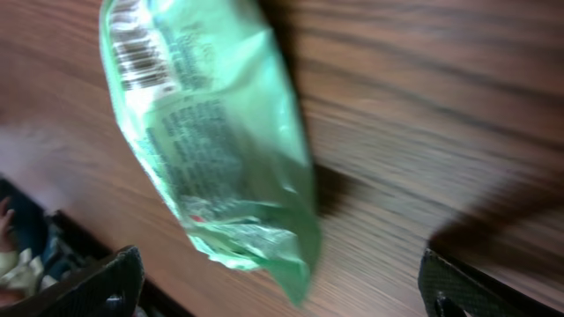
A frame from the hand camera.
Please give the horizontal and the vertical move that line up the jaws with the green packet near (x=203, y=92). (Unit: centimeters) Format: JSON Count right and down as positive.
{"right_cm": -2.2, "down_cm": -5.4}
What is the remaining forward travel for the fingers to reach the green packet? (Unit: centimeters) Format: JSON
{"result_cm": 1.0}
